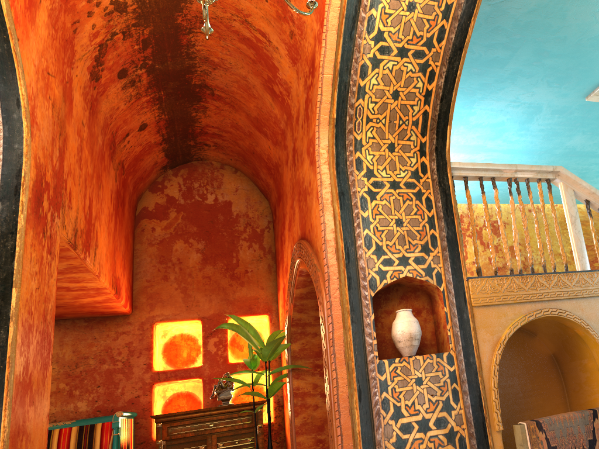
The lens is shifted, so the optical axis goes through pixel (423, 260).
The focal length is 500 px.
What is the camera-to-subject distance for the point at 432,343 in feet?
14.3

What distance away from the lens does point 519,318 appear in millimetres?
4412

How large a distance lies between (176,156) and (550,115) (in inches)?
224

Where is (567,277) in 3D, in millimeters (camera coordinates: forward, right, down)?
(4730, 1409, 164)

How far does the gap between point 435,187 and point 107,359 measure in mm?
5532

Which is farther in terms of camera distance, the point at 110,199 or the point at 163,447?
the point at 163,447

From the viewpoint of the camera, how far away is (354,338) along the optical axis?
12.7 feet

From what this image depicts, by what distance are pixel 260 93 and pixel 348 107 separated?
8.49 ft

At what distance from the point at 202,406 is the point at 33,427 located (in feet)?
15.8

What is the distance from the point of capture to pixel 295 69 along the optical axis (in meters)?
5.27

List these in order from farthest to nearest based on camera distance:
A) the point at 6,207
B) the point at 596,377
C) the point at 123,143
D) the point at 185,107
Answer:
the point at 185,107 → the point at 123,143 → the point at 596,377 → the point at 6,207

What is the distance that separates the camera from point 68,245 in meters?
4.33

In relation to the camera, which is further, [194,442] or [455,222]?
[194,442]

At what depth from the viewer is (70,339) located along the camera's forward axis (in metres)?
6.91

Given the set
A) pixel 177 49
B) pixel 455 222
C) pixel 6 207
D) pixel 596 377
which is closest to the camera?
pixel 6 207

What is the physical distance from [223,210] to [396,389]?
219 inches

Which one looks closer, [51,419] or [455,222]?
[455,222]

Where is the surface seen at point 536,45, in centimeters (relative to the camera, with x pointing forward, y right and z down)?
(531, 121, -229)

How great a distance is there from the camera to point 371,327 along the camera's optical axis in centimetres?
393

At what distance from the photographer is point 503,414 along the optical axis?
4.95 m

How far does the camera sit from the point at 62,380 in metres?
6.75

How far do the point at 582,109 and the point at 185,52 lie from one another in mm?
5044

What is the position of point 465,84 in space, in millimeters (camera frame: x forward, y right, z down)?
(5823, 506, -2054)
